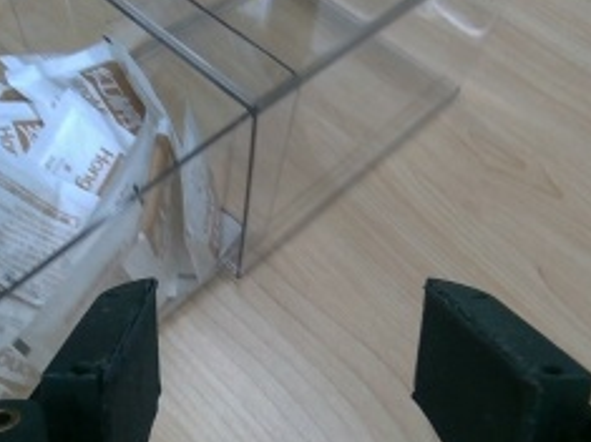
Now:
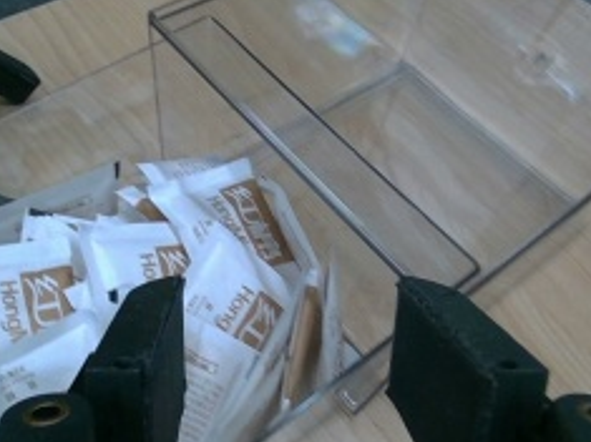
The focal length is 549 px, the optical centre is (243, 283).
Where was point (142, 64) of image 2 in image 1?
out of view
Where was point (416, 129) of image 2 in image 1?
[290, 25]
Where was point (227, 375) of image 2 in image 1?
[89, 227]
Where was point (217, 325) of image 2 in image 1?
[77, 184]
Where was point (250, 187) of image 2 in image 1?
[110, 67]
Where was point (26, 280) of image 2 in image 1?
out of view
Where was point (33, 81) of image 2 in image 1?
out of view
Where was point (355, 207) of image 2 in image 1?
[183, 41]
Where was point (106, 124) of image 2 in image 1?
out of view
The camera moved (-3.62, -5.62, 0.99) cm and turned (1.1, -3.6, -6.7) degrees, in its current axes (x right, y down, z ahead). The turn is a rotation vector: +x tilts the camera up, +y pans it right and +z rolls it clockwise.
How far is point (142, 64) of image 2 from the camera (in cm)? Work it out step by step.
In image 1: out of view, so can't triangulate
Depth ≈ 25.2 cm
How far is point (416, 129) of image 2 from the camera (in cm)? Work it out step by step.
In image 1: (290, 25)
Lens distortion: small
Without the rotation = (290, 25) rotated by (-1.1, 3.6, 6.7) degrees = (354, 45)
Shift in y = 45 - 129 = -84 px
Pixels from centre = 45 - 283 = -238 px
Depth = (focal length · move down - pixels from centre · move ahead) / shift = (549 · (-5.62) - (-238) · 0.99) / (-84) = (-3085.38 - (-235.62)) / (-84) = -2849.76 / (-84) = 33.9 cm
